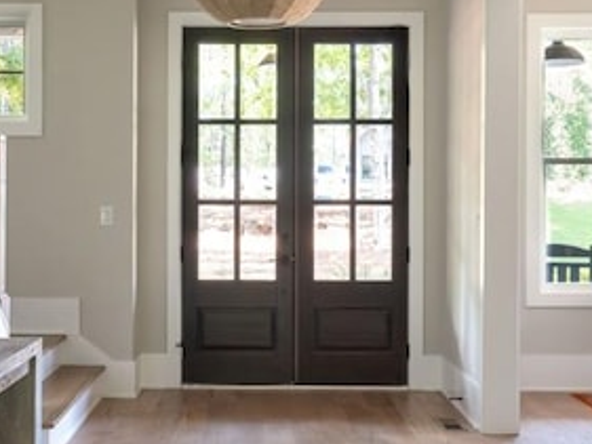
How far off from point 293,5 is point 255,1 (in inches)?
5.7

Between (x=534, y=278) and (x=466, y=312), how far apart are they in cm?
80

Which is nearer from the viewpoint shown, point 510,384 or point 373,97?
point 510,384

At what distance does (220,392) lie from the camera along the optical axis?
230 inches

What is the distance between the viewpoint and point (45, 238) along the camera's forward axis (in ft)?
18.4

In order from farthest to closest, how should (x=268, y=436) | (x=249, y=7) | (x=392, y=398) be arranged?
(x=392, y=398)
(x=268, y=436)
(x=249, y=7)

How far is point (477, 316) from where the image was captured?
5.17 metres

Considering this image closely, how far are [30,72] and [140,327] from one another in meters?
1.70

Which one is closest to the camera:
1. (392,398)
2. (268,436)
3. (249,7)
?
(249,7)

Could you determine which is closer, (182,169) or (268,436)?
(268,436)

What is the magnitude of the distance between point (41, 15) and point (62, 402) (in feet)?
7.77

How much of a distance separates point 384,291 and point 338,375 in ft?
1.99

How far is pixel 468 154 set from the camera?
17.5 feet

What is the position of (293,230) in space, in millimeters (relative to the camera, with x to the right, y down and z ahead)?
(-17, 52, 5947)

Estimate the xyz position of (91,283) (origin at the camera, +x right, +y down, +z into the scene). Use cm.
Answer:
(-122, 36, 560)

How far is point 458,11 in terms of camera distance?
5.62 metres

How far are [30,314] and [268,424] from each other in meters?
1.61

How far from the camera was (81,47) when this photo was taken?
558cm

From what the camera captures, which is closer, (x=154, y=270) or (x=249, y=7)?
(x=249, y=7)

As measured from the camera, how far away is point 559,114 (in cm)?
610

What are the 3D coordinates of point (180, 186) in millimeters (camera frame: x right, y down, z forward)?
(-725, -224, 5876)

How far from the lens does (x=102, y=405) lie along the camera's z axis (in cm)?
541

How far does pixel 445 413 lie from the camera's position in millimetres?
5392
